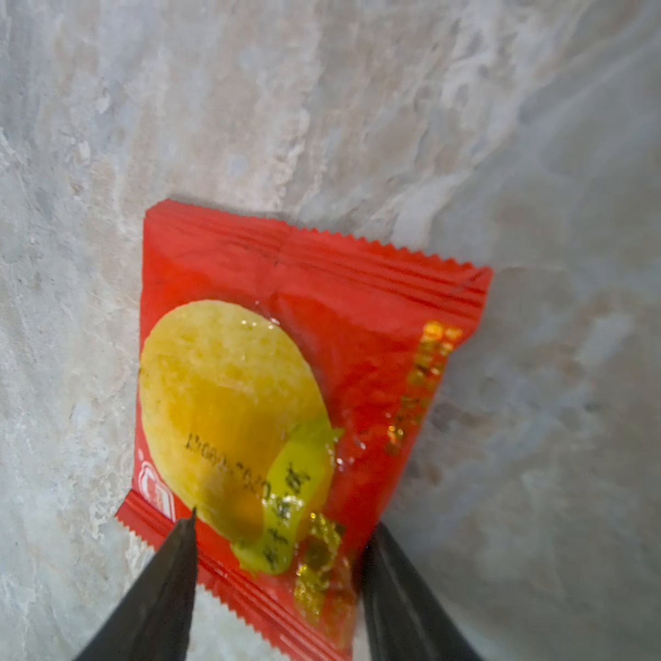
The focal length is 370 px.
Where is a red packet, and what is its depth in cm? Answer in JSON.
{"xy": [302, 336], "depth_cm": 8.0}
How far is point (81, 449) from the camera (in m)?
0.152
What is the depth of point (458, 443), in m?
0.082
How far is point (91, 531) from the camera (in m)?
0.160
